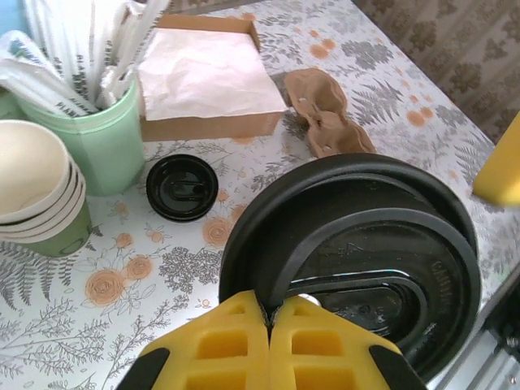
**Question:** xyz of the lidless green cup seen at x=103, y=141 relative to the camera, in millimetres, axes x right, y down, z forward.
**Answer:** (-159, -54, 313)

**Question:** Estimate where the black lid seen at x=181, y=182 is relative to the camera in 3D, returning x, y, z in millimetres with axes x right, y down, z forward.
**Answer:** (-108, -17, 422)

